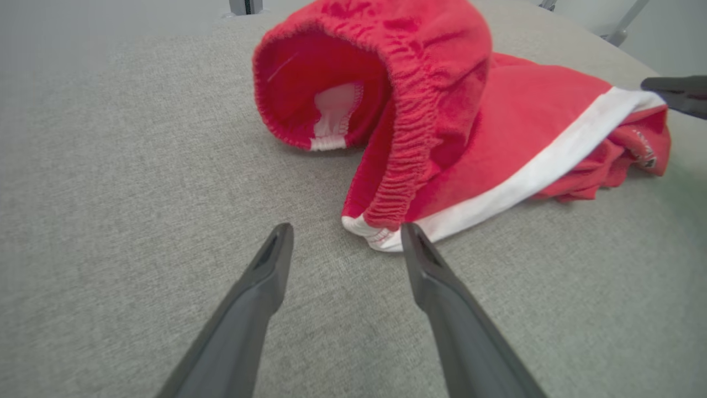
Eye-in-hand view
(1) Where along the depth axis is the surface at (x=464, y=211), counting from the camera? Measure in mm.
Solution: 122 mm
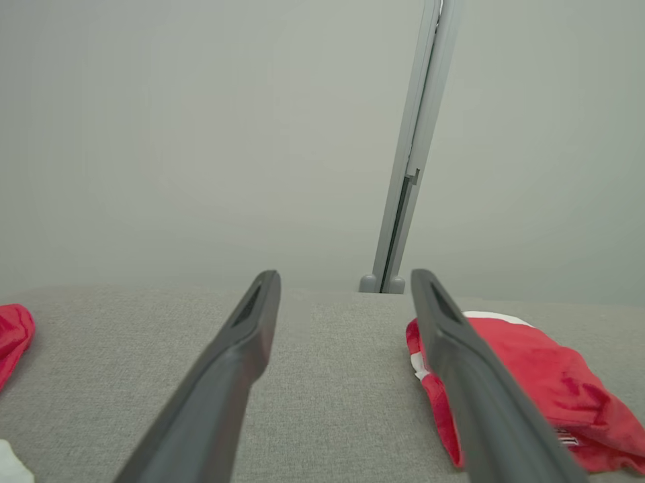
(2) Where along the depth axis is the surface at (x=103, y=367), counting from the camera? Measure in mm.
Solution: 284 mm
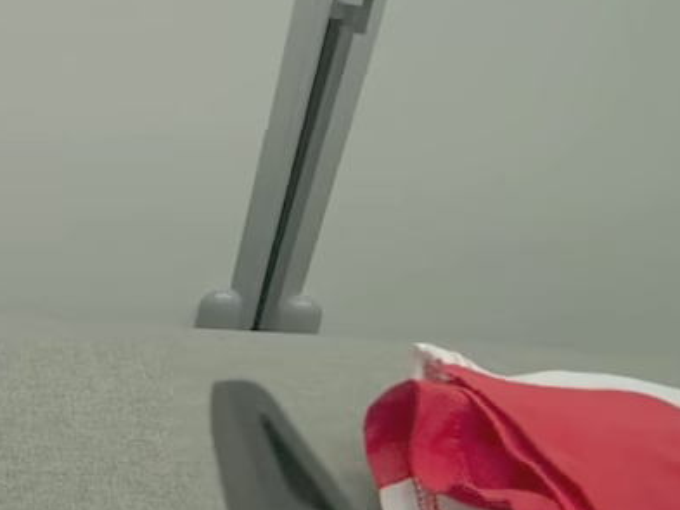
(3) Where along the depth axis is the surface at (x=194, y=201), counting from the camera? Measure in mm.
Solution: 723 mm
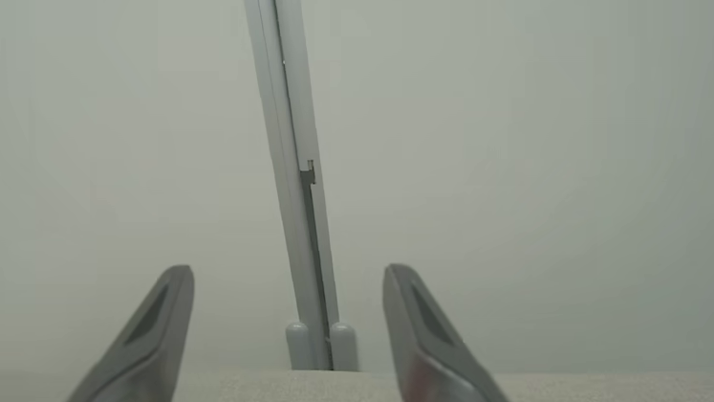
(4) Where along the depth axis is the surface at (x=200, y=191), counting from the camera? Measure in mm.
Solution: 687 mm
